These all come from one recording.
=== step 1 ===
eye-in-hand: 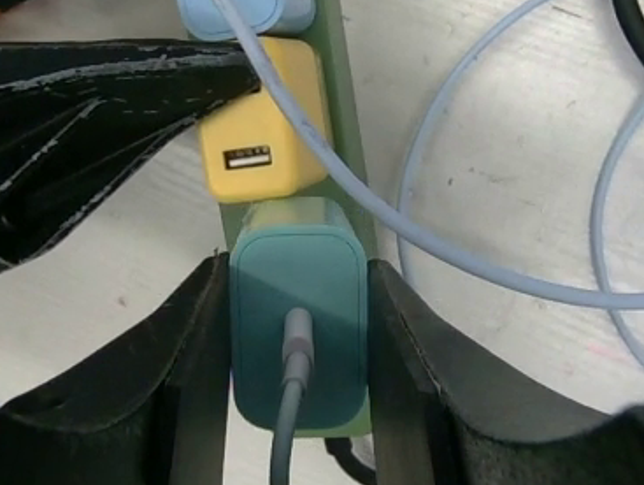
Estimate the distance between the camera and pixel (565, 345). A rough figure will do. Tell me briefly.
Depth: 246 millimeters.

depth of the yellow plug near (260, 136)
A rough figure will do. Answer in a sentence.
That's 170 millimeters.

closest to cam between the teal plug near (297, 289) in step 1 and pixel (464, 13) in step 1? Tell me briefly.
Going with the teal plug near (297, 289) in step 1.

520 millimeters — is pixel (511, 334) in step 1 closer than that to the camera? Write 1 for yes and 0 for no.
1

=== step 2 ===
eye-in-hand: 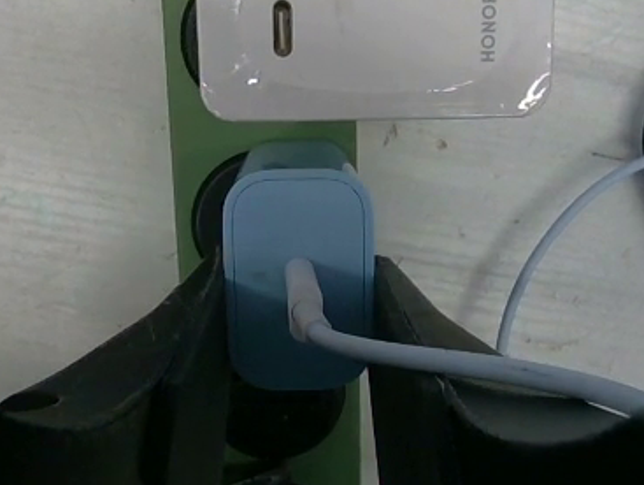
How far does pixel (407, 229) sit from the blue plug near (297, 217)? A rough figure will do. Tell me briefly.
Roughly 83 millimeters.

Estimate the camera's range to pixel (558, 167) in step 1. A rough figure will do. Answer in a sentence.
That's 230 millimeters.

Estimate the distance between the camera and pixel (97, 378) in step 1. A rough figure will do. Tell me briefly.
84 millimeters or so.

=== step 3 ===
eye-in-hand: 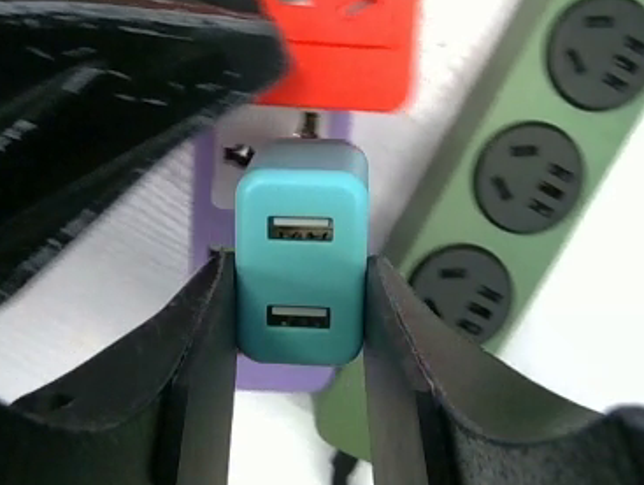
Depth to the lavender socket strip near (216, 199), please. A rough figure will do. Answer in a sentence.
It's 216 millimeters away.

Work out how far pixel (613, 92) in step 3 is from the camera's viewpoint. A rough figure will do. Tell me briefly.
214 millimeters.

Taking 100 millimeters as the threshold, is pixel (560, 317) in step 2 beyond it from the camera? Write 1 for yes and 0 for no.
1

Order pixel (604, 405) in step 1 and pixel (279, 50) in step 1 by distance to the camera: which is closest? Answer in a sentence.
Pixel (279, 50) in step 1 is the nearer one.

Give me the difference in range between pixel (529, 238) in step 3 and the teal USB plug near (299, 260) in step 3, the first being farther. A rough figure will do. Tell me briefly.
Approximately 92 millimeters.

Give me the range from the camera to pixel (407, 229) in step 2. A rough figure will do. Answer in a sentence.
Pixel (407, 229) in step 2 sits about 201 millimeters away.

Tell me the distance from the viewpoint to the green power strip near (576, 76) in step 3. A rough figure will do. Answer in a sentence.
I'd say 212 millimeters.

